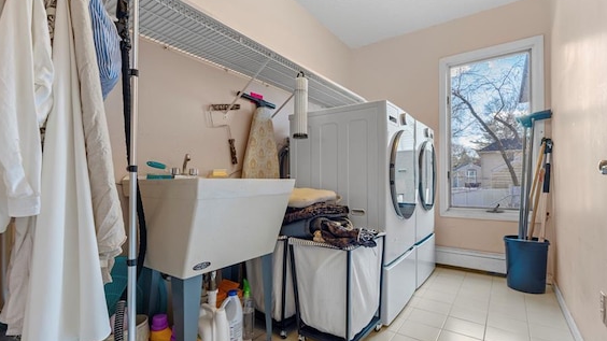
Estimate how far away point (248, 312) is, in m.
1.82
